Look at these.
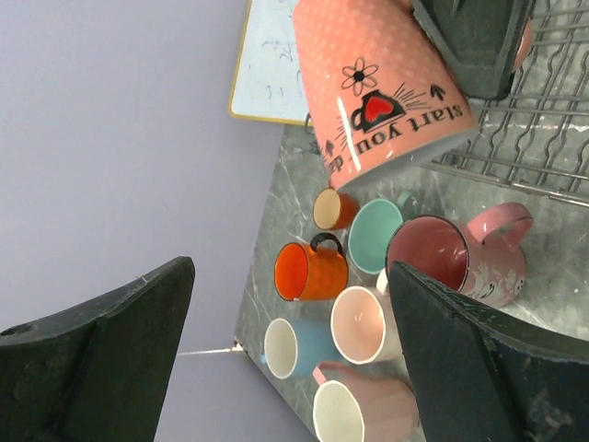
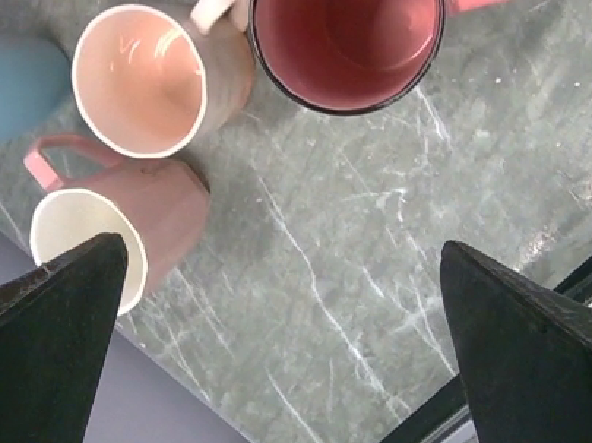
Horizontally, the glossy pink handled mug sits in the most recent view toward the left.
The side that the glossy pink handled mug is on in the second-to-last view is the right.
